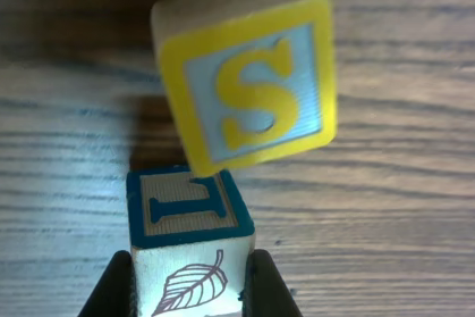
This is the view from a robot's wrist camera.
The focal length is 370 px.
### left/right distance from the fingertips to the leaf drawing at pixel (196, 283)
Right by 0.4 centimetres.

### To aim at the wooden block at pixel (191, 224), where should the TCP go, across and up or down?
Right by 0.3 centimetres, then up by 1.8 centimetres.

